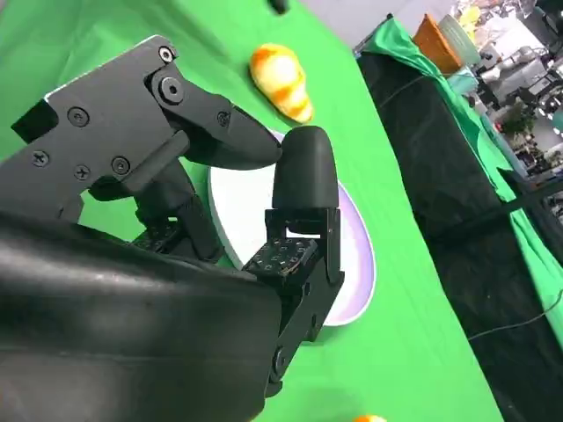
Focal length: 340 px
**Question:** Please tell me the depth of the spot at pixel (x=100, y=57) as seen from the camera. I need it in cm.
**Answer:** 25 centimetres.

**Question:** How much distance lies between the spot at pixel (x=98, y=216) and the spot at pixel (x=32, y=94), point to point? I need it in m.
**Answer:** 0.08 metres.

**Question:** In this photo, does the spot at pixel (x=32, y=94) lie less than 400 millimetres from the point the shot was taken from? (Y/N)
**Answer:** Y.

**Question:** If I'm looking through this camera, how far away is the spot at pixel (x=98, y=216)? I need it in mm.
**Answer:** 205 millimetres.

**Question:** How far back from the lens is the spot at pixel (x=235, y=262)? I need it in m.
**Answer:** 0.23 metres.

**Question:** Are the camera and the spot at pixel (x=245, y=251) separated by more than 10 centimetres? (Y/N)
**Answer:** Y.

